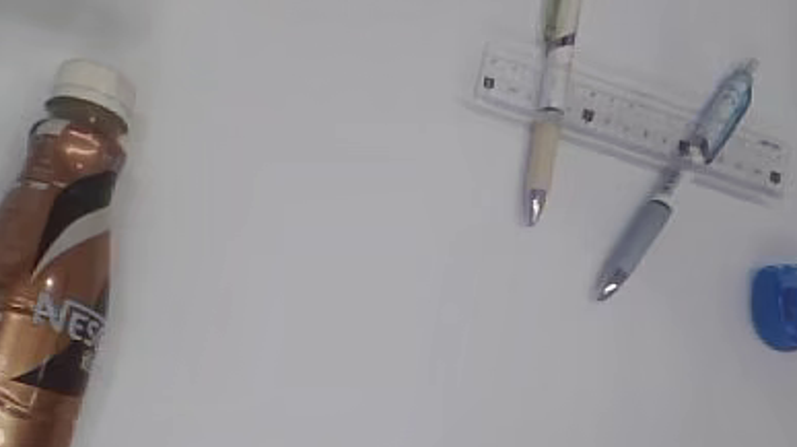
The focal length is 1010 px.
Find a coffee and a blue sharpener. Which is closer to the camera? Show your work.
Coffee: at (31, 307), depth ≈ 35.6 cm
Blue sharpener: at (795, 303), depth ≈ 46.9 cm
Comparison: 35.6 < 46.9
Closer: coffee
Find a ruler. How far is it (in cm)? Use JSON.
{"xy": [631, 120], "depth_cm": 47.8}
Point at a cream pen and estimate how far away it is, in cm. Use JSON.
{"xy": [552, 77], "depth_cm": 47.1}
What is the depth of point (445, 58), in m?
0.469
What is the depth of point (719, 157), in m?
0.484
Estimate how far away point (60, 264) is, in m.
0.364
